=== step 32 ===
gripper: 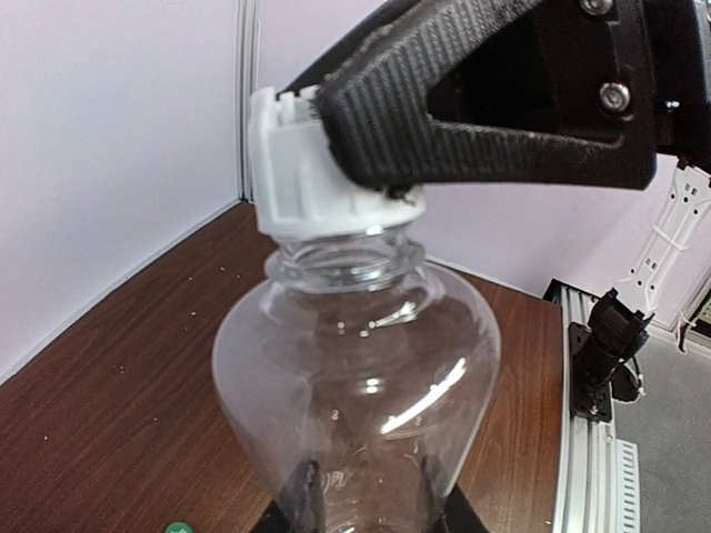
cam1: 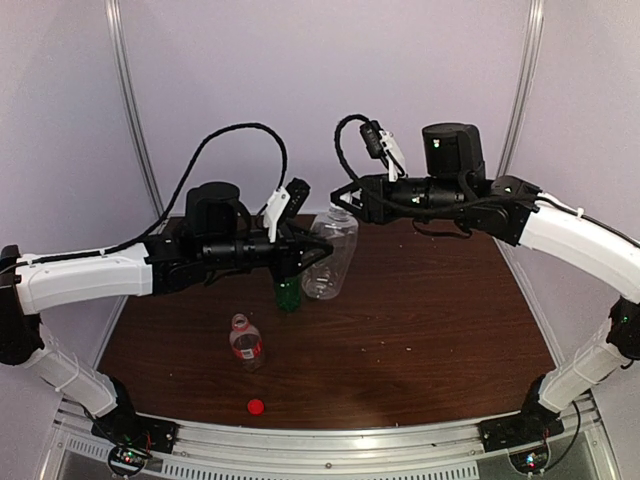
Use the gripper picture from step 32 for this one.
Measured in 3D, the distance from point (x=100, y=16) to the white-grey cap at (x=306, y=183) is 589 mm.
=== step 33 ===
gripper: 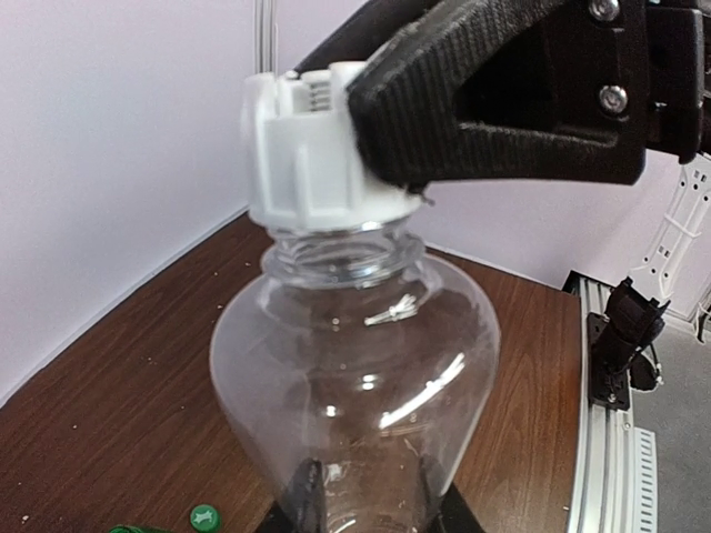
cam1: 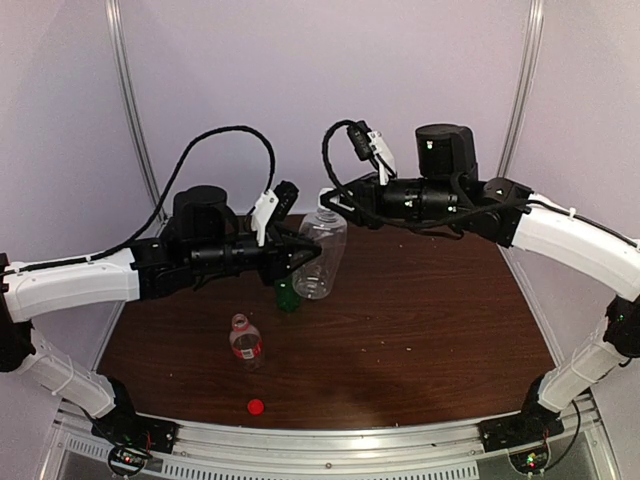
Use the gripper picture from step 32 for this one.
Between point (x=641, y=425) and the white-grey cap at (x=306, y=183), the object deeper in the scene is point (x=641, y=425).
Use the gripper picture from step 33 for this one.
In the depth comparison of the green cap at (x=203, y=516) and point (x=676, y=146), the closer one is point (x=676, y=146).
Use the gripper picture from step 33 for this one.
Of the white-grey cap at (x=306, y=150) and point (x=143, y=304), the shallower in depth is the white-grey cap at (x=306, y=150).
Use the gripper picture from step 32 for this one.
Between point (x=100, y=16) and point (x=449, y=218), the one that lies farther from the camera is point (x=449, y=218).
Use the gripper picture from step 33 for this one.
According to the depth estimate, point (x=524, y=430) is 407 mm from the camera.
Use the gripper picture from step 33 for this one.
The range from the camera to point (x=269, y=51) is 671 mm.
